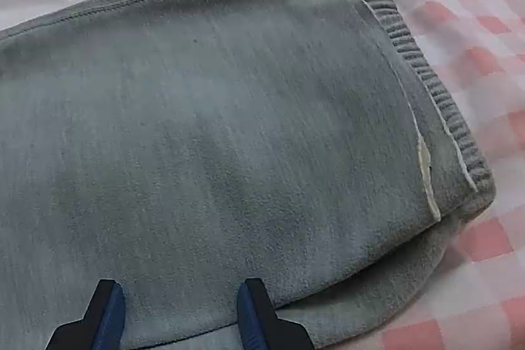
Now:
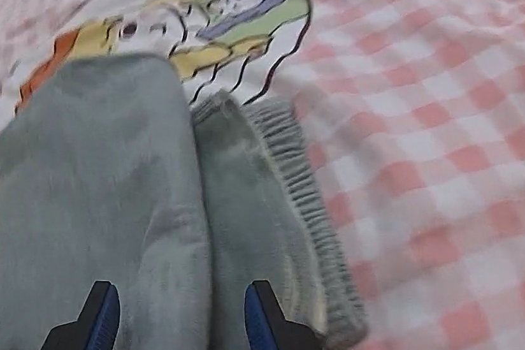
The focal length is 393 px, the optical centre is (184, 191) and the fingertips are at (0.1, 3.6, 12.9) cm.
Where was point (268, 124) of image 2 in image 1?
out of view
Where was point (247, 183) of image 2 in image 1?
[345, 29]
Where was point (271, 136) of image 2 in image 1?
out of view
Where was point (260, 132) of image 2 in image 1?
out of view
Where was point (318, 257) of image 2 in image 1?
[442, 111]
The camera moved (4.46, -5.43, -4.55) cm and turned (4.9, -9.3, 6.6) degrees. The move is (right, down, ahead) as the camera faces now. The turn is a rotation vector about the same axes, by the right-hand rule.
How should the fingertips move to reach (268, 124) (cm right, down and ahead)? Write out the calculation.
In image 1: out of view, so can't triangulate
Depth ~ 17.5 cm
Right of the camera = (x - centre x) * depth / focal length = (268 - 184) * 17.5 / 393 = 3.7 cm
Down from the camera = (y - centre y) * depth / focal length = (124 - 191) * 17.5 / 393 = -3.0 cm
From the fingertips = (right, down, depth) - fingertips = (3.7, -3.0, 17.5) - (0.1, 3.6, 12.9) = (3.6, -6.6, 4.6) cm
Is that point where the fingertips would close? no
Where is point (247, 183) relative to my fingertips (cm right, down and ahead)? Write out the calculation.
In image 1: (345, 29)
Lens distortion: too large to triangulate
Depth ~ 16.9 cm
Right of the camera = (x - centre x) * depth / focal length = (247 - 184) * 16.9 / 393 = 2.7 cm
Down from the camera = (y - centre y) * depth / focal length = (183 - 191) * 16.9 / 393 = -0.3 cm
From the fingertips = (right, down, depth) - fingertips = (2.7, -0.3, 16.9) - (0.1, 3.6, 12.9) = (2.6, -3.9, 4.0) cm
Is that point where the fingertips would close? no
